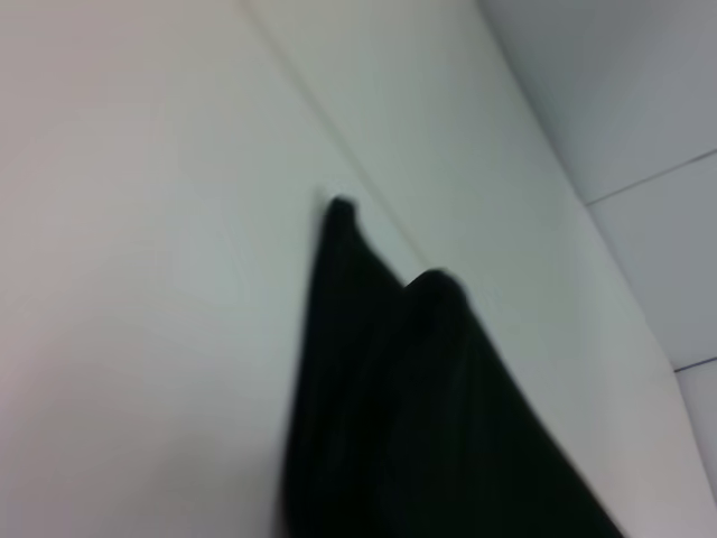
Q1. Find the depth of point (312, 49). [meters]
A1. About 0.344 meters from the camera.

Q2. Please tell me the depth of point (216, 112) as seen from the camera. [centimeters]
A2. That's 24.8 centimeters.

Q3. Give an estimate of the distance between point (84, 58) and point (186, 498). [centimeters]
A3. Just about 12.6 centimeters.

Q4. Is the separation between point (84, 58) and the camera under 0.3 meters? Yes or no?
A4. yes

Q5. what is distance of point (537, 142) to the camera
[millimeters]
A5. That's 836 millimeters.

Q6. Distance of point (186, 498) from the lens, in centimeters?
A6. About 17.1 centimeters.

